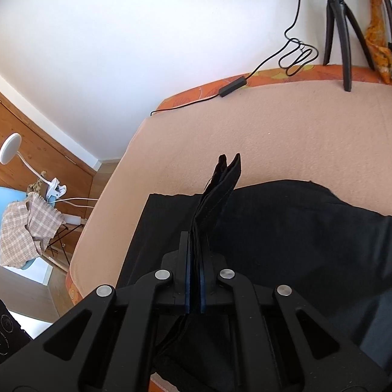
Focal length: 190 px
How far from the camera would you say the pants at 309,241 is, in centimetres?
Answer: 13.9
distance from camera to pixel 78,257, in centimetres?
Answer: 35.7
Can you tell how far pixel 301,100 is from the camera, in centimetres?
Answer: 23.3
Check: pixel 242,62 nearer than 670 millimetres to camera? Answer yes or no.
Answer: Yes
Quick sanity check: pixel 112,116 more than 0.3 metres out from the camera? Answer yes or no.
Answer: Yes
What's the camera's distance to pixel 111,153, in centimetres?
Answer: 116.7
